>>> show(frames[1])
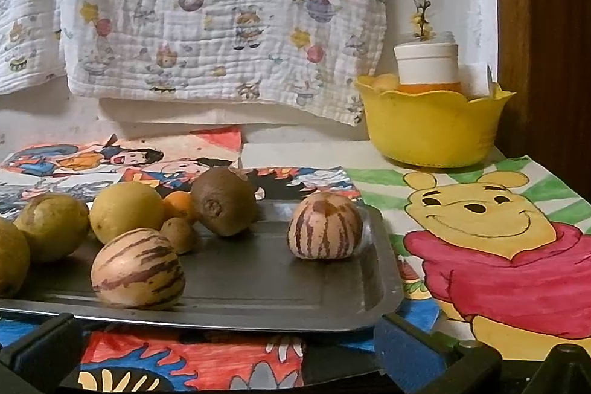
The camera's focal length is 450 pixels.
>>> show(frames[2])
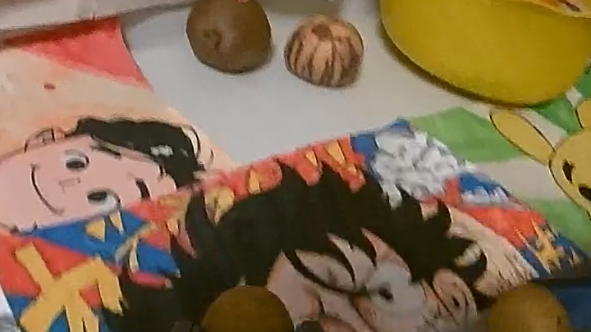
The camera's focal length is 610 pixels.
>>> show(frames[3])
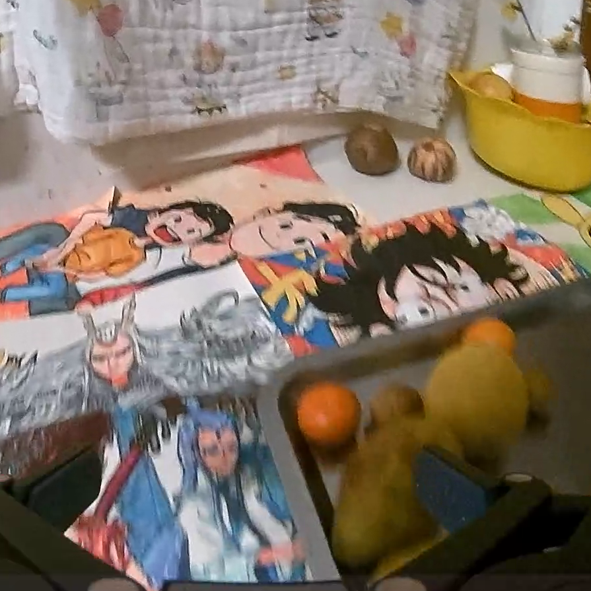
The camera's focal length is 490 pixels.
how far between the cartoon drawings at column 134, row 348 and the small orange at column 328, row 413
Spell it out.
Fourteen centimetres
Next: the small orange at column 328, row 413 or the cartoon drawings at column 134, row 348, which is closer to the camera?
The small orange
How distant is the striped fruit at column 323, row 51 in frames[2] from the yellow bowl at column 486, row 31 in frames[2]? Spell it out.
Eleven centimetres
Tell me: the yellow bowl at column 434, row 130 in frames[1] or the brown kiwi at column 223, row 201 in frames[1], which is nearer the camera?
The brown kiwi
